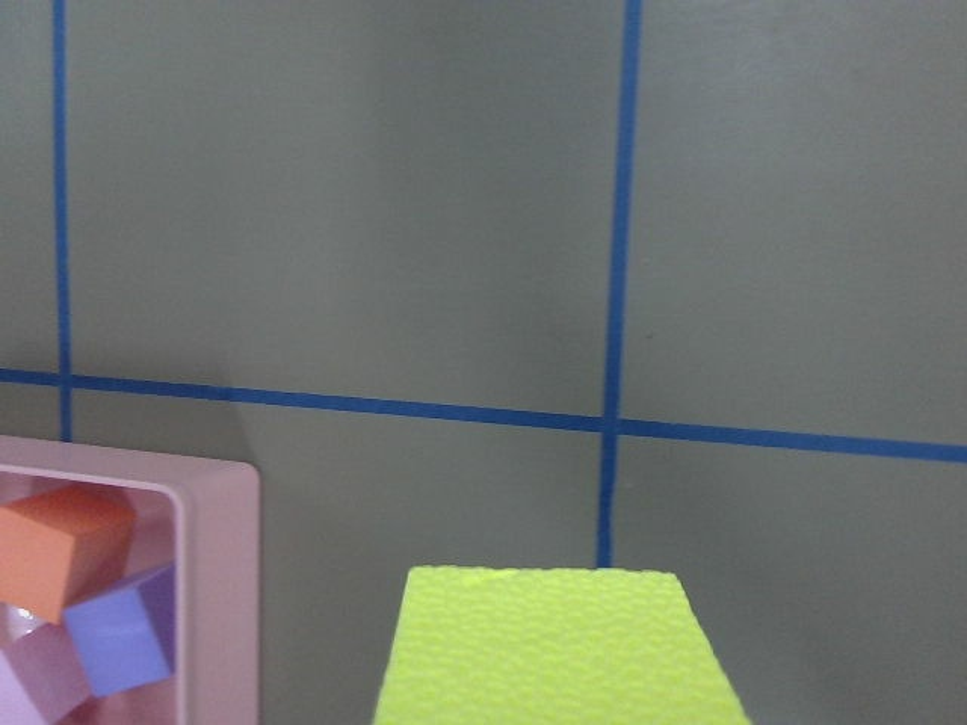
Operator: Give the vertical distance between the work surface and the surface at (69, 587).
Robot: It's 2.3 inches up.
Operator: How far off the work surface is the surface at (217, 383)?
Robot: Its height is 0.0 inches.
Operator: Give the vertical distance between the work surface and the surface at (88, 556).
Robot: Its height is 1.8 inches.
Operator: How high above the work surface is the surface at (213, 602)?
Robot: Its height is 2.8 inches.
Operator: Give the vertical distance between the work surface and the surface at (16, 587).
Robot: It's 2.4 inches up.
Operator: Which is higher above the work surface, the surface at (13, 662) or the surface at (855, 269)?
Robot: The surface at (13, 662) is higher.
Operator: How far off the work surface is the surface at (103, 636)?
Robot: Its height is 2.7 inches.
